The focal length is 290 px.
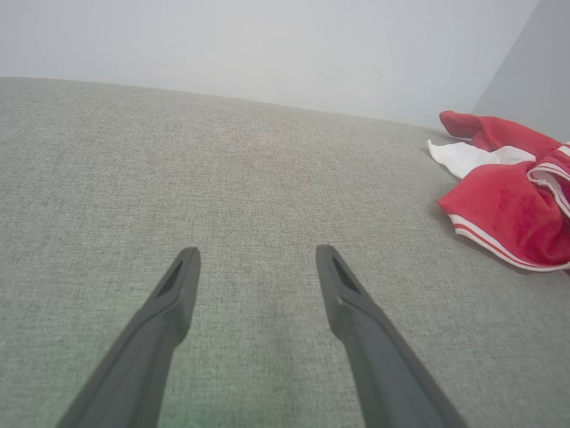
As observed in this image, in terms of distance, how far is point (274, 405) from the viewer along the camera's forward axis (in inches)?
4.95

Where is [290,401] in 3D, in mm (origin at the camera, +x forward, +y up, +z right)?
(128, -81, 2)

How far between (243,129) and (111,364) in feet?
0.824

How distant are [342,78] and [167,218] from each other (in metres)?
0.517

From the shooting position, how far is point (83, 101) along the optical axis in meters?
0.274

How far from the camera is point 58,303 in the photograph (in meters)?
0.130

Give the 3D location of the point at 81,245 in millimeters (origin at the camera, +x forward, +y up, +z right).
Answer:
(152, -18, -112)

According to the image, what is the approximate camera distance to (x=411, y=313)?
17.1cm

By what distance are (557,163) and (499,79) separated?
1.724 ft

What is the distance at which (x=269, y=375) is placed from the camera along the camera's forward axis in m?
0.132

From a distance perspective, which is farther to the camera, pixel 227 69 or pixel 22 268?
pixel 227 69

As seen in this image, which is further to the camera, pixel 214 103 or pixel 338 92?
pixel 338 92

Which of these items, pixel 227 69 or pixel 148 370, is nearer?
pixel 148 370

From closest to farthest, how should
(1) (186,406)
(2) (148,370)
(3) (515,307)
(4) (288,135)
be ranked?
(2) (148,370)
(1) (186,406)
(3) (515,307)
(4) (288,135)

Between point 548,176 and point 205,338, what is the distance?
0.265 metres

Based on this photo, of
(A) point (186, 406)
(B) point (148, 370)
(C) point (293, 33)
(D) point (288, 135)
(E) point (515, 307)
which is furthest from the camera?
(C) point (293, 33)

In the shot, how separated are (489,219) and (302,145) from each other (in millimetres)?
160

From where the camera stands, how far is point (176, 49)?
1.605 ft

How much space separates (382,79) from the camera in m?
0.593

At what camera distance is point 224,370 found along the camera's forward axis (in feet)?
0.424

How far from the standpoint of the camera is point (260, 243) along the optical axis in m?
0.180

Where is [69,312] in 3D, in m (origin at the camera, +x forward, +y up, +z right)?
(0.129, -0.046, -0.101)
